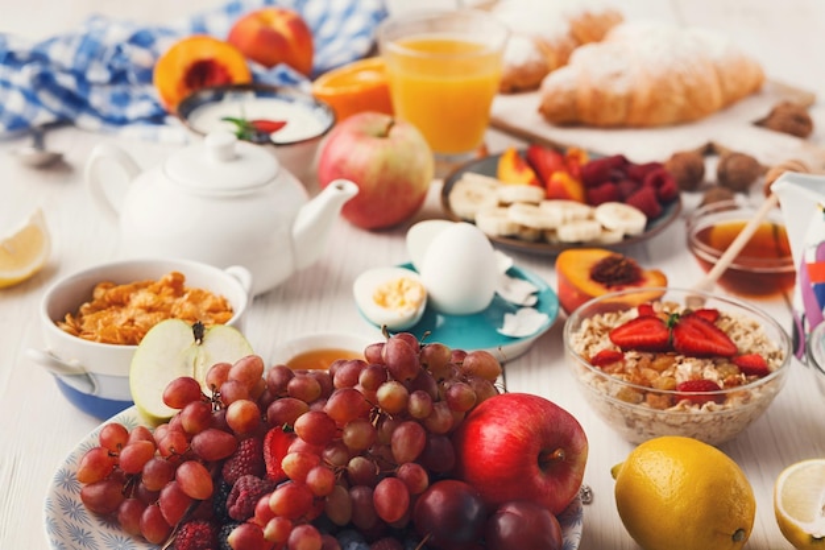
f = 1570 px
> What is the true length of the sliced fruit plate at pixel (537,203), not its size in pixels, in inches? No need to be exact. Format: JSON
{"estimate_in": 6}
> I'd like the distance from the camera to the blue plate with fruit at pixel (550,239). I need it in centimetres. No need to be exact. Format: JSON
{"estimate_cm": 104}
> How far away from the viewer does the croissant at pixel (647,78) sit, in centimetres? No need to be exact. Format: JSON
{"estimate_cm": 122}
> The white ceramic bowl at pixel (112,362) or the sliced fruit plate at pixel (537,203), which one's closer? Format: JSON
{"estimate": "white ceramic bowl"}
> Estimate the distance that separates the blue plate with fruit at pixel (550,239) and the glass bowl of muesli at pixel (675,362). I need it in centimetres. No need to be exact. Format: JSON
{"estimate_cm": 20}
